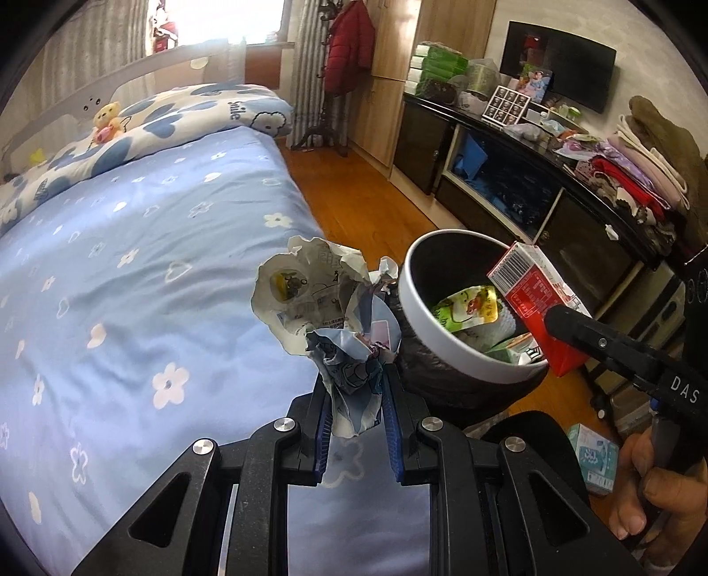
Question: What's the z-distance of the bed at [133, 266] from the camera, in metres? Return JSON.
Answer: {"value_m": 0.256}

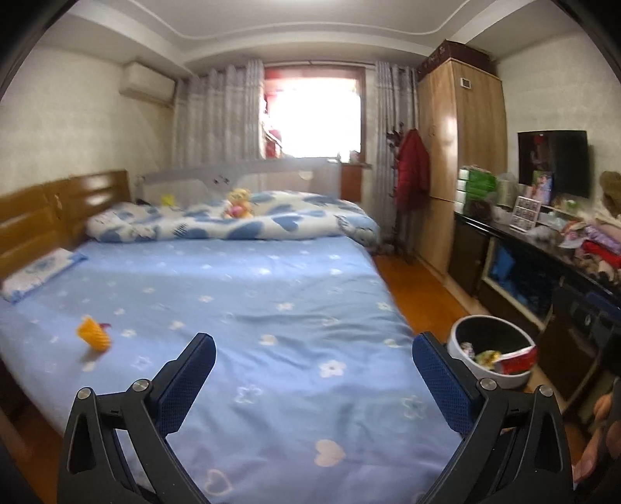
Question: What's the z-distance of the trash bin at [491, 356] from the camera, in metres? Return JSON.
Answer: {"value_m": 0.338}

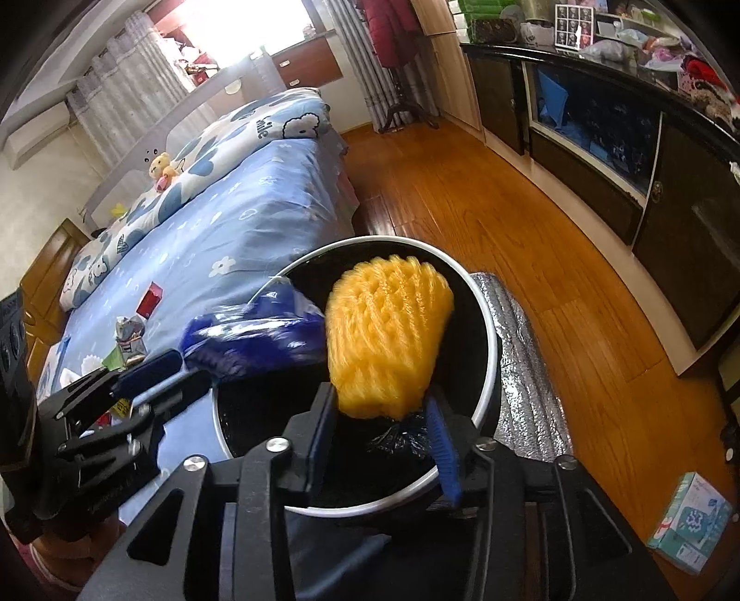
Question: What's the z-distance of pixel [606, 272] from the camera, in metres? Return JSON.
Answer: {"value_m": 0.655}

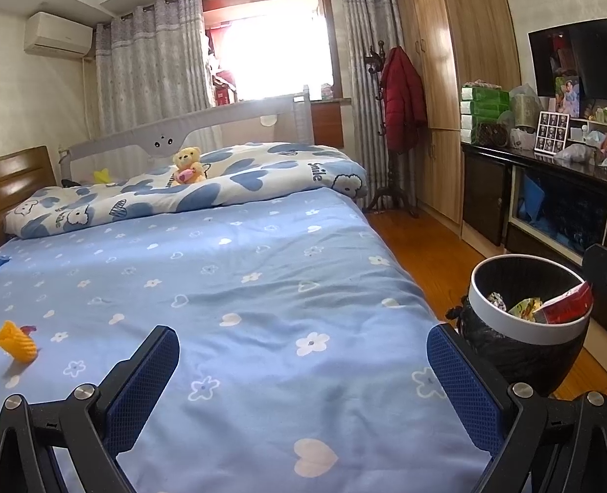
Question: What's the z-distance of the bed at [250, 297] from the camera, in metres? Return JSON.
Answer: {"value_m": 0.463}

